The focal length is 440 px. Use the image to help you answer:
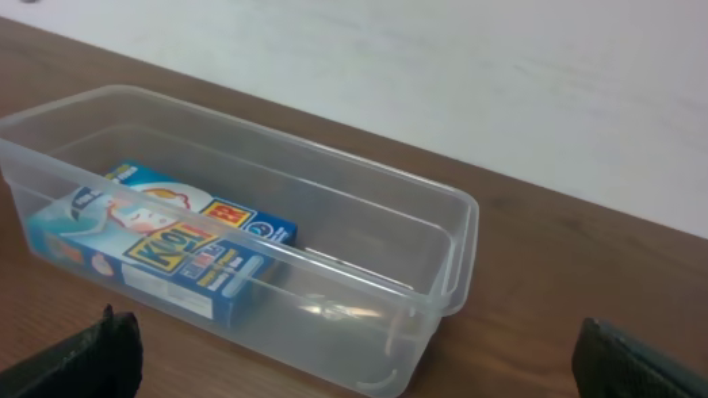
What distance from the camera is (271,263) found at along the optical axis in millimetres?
241

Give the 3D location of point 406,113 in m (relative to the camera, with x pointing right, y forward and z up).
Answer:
(0.073, 0.609, 0.120)

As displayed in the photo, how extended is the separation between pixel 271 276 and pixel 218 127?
6.47 inches

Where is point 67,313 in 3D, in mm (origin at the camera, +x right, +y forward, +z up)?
(-189, 289, -75)

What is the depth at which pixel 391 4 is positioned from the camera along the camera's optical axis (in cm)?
55.1

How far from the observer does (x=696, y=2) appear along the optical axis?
0.44 metres

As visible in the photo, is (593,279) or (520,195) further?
(520,195)

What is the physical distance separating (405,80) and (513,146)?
0.17m

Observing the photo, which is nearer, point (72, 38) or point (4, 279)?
point (4, 279)

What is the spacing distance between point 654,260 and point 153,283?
1.657 ft

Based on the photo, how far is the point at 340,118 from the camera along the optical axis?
2.136 ft

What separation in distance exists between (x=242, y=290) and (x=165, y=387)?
7.1 cm

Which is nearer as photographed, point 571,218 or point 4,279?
point 4,279

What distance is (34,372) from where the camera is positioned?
0.07 m

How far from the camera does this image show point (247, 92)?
687mm

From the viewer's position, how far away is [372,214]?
348 millimetres

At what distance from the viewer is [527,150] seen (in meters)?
0.57

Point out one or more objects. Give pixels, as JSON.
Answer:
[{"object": "container", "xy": [448, 241]}]
